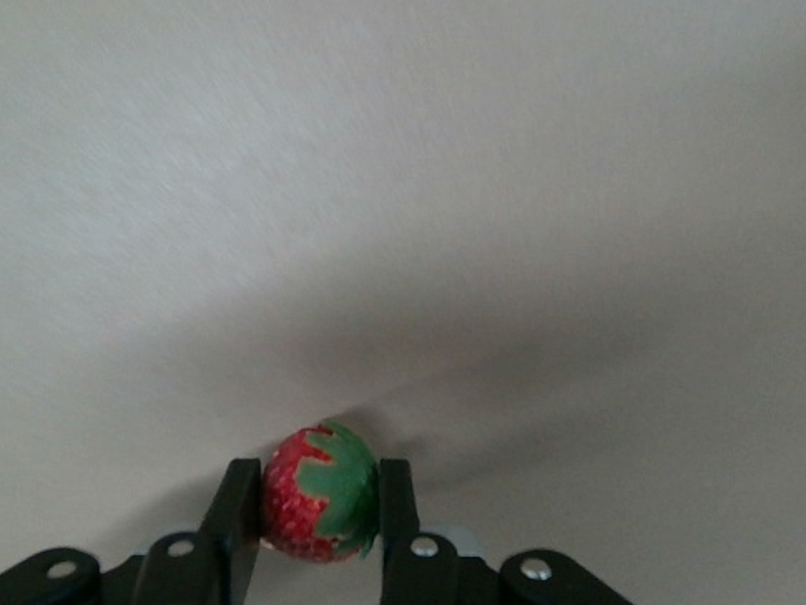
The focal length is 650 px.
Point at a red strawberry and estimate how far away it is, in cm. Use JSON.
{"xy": [321, 476], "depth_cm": 14.2}
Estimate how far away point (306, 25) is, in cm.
17.6
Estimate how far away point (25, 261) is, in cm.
17.3
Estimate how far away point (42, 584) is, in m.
0.10
